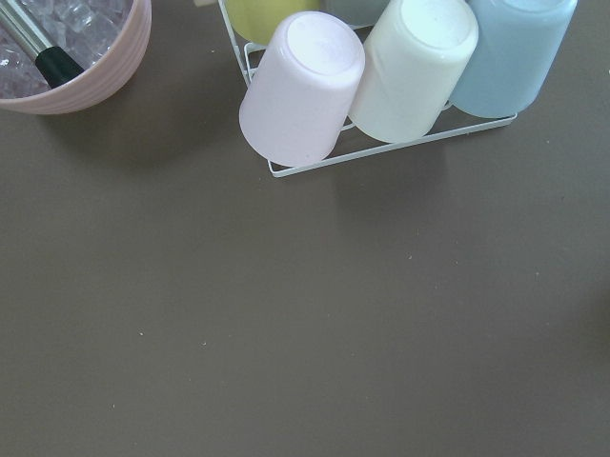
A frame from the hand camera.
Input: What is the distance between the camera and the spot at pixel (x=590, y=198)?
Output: 0.392 meters, roughly.
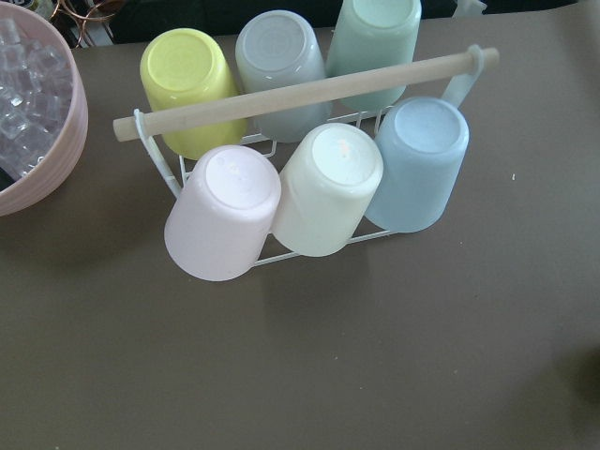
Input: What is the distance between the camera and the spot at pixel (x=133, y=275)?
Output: 0.408 meters, roughly.
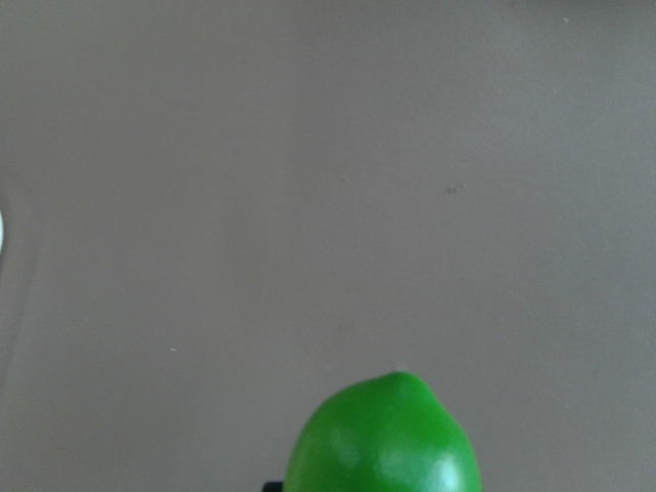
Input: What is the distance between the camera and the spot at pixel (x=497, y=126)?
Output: 0.234 meters, roughly.
